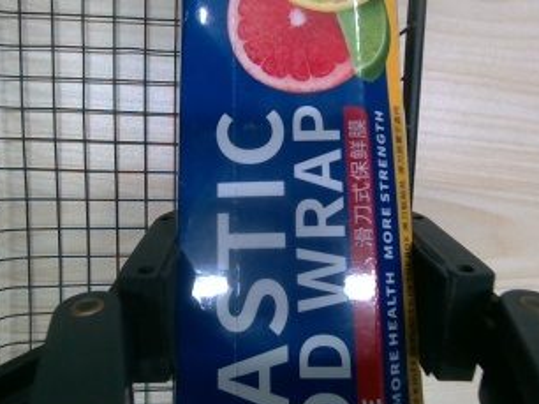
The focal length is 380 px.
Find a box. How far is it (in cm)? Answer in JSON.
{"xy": [296, 348], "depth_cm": 7.5}
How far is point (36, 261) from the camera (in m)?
0.173
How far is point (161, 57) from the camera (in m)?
0.170
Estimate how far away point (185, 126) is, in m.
0.082
